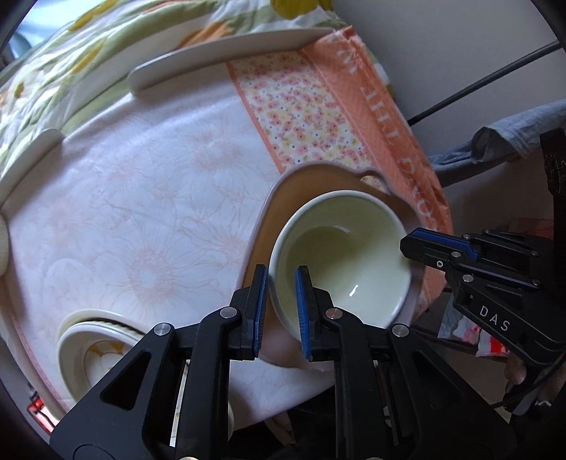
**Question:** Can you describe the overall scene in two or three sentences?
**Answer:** A table covered with a pale cloth and patterned fabric is seen from above, with light-coloured bowls resting on it. Black gripper fingers reach in from the bottom of the view, and another black device is visible at the right.

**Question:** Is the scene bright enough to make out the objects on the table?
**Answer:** Yes, the table and its objects are lit well enough to see clearly.

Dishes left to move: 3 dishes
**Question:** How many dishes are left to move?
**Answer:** There are 3 dishes left to move.

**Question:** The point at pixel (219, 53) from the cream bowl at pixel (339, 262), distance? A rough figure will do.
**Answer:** Just about 25 centimetres.

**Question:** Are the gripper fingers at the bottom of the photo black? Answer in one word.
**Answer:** Yes

